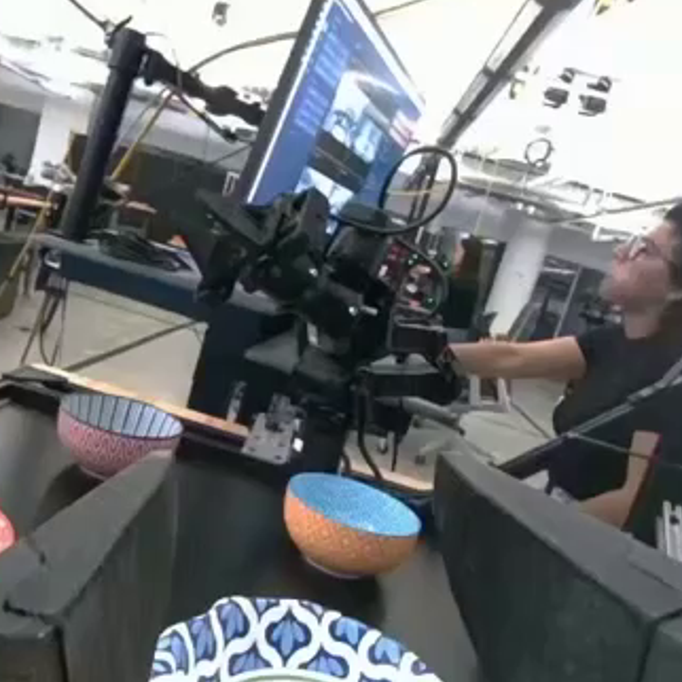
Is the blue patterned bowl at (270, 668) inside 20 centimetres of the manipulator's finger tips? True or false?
False.
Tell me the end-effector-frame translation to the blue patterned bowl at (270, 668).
Right 0.4 centimetres, down 25.7 centimetres, forward 22.6 centimetres.
